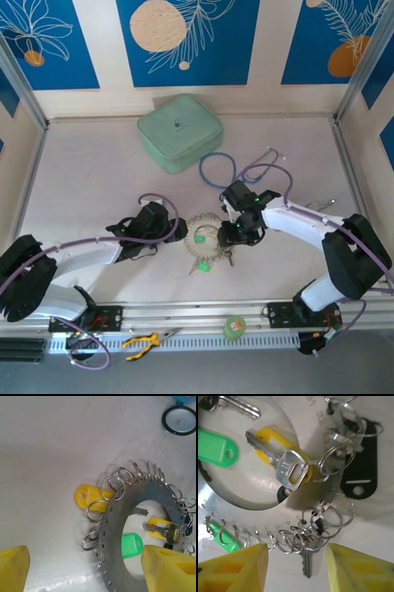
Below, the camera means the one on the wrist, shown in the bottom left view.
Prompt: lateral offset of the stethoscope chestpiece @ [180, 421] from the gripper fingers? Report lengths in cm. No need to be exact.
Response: 13 centimetres to the right.

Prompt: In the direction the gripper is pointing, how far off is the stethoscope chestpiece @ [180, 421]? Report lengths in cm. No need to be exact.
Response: 17 centimetres.

